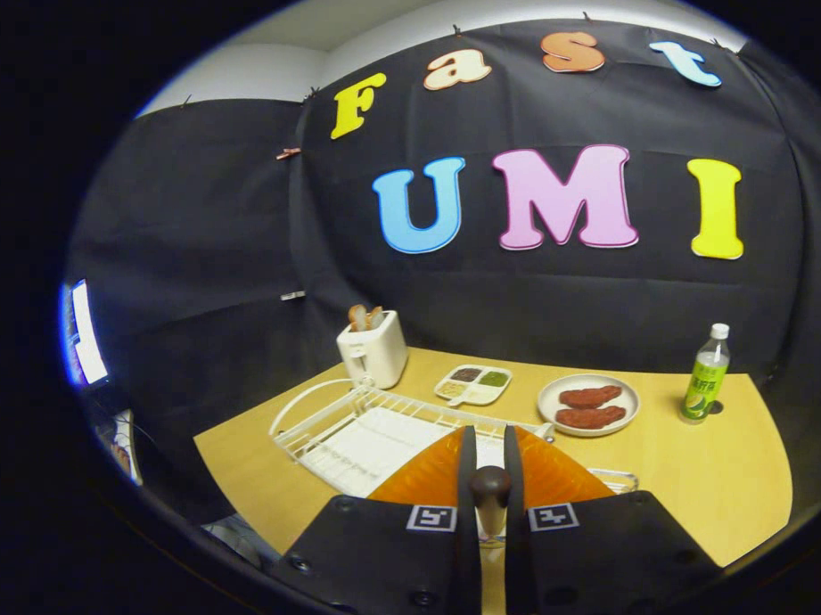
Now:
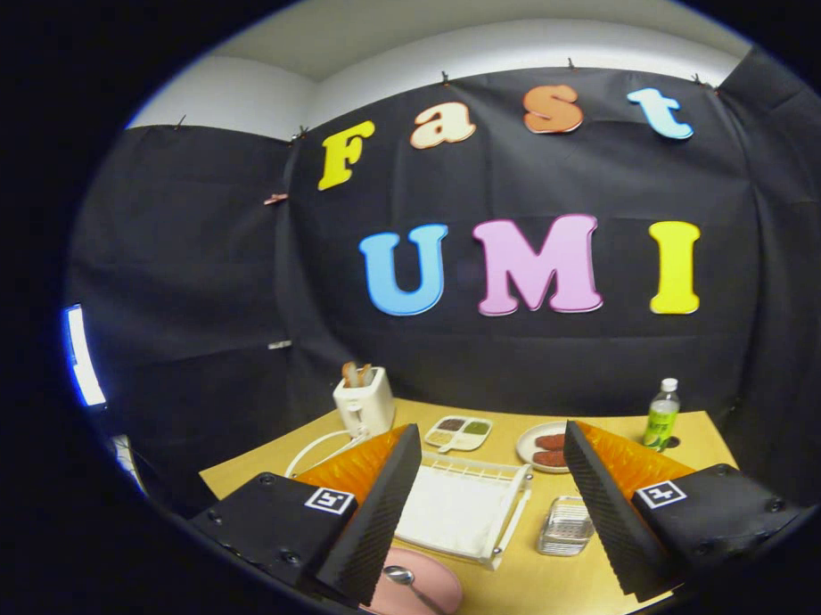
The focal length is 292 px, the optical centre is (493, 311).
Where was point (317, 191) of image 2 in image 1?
[330, 140]
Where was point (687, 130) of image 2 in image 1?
[716, 80]
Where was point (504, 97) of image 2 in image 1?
[520, 42]
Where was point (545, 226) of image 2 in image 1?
[573, 156]
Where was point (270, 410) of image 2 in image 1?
[280, 365]
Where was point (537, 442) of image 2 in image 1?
[562, 397]
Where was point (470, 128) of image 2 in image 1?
[485, 69]
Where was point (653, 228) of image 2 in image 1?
[692, 164]
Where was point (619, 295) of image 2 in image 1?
[657, 233]
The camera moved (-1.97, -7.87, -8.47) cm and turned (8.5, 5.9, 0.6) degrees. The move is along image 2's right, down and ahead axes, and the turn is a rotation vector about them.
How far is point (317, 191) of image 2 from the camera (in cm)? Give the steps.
Match in image 1: (330, 140)
Lens distortion: too large to triangulate
Depth ≈ 94.9 cm
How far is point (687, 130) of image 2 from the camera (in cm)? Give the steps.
Match in image 1: (716, 80)
Lens distortion: too large to triangulate
Depth ≈ 62.1 cm
